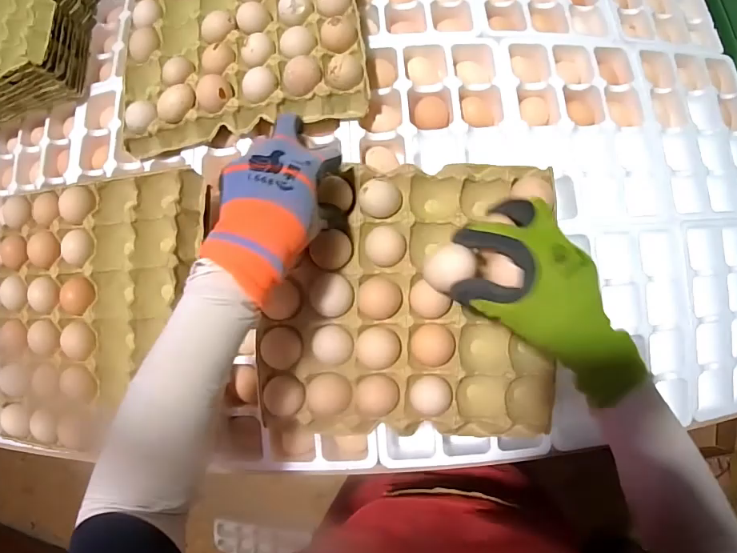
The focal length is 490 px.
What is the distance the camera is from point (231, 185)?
14.31 inches

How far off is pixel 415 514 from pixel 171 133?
48.5 centimetres

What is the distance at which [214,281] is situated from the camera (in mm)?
329

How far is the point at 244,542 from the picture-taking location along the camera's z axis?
4.138 ft

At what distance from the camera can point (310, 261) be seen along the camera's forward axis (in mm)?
477

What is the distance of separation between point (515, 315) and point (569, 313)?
4.2 centimetres

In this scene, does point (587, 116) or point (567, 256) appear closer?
point (567, 256)

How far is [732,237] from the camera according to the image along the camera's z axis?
479mm

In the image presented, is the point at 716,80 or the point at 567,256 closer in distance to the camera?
the point at 567,256

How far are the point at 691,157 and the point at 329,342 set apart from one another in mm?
483

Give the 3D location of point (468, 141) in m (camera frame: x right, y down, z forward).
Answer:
(0.113, -0.152, 0.530)

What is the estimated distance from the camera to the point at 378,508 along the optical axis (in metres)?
0.46

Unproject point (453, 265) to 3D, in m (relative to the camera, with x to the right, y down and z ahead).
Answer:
(0.070, -0.009, 0.401)

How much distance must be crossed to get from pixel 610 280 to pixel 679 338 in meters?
0.11

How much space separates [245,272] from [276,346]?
15.0cm

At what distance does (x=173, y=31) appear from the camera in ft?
1.72

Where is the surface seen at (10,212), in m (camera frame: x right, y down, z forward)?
(-0.412, -0.073, 0.452)

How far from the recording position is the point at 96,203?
0.46m

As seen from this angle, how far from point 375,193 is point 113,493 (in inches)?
13.68

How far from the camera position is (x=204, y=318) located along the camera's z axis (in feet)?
1.06
